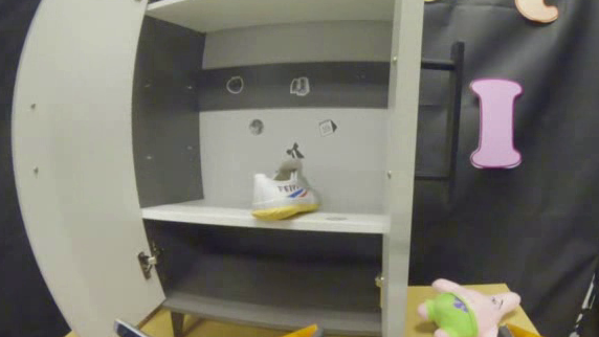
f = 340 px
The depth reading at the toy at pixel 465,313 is 62.1 centimetres.
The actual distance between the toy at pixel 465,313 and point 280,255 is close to 48.3 centimetres.
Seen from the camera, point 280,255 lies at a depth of 83.3 centimetres.
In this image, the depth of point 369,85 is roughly 73.7 centimetres.
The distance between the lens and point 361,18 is 67.7 centimetres.
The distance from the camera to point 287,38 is 77.3 centimetres.
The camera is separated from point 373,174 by 76.7 centimetres.
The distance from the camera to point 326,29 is 74.5 centimetres.
